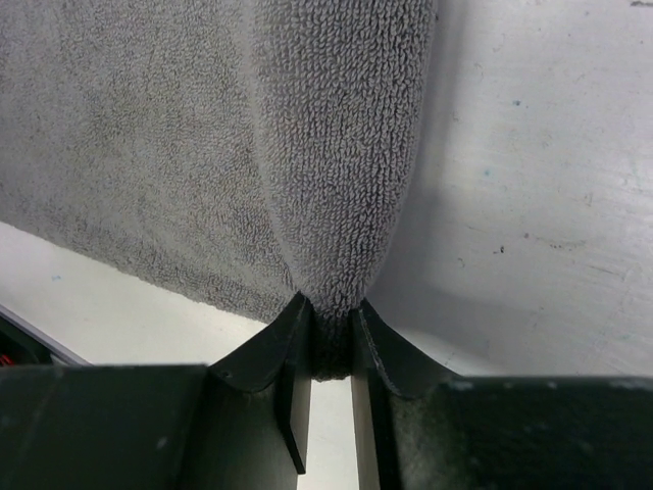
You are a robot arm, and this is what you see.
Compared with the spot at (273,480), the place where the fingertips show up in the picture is higher.
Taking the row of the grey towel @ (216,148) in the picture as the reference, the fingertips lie below it.
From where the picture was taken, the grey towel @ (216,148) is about 0.156 m away.
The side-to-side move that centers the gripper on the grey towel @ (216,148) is 0.044 m left.
